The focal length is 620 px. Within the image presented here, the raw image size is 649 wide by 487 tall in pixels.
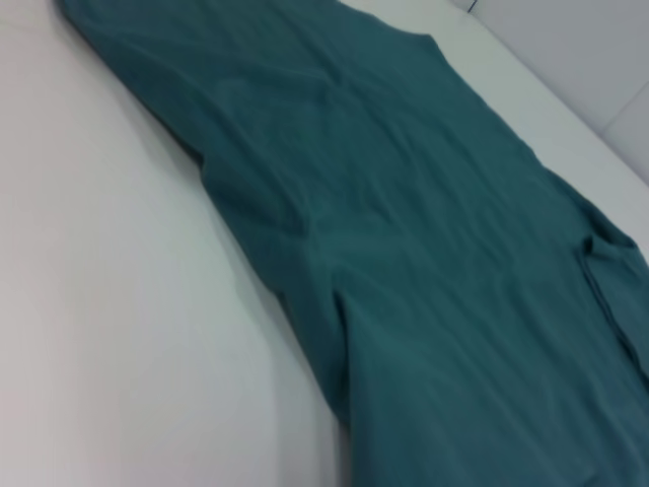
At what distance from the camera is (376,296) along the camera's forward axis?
328mm

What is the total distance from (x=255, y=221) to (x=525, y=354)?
0.18 meters

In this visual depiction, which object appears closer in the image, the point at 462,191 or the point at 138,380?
the point at 138,380

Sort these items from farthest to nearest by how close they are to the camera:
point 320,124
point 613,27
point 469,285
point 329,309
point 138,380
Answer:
point 613,27
point 320,124
point 469,285
point 329,309
point 138,380

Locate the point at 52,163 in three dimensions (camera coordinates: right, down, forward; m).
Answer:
(-0.119, -0.038, 0.280)

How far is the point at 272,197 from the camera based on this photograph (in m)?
0.32

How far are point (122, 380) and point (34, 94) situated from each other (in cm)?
17.0

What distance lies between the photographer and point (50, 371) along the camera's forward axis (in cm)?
20.6

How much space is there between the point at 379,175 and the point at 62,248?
0.25 m

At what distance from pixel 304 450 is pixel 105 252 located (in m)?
0.11

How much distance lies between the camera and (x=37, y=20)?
363 millimetres

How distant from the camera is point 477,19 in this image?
1.21 meters

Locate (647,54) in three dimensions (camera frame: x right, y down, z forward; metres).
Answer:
(0.507, -0.298, 0.959)

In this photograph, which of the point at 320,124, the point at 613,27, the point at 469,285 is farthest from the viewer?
the point at 613,27

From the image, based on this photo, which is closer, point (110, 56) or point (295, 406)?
point (295, 406)

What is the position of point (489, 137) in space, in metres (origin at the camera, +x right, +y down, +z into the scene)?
(0.181, -0.116, 0.655)

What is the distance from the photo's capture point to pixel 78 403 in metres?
0.20

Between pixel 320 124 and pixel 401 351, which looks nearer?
pixel 401 351

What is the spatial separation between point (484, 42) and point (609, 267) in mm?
654

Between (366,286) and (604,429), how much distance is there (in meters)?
0.16

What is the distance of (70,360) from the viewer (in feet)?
0.70

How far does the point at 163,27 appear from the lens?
0.44 m

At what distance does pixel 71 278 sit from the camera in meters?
0.24
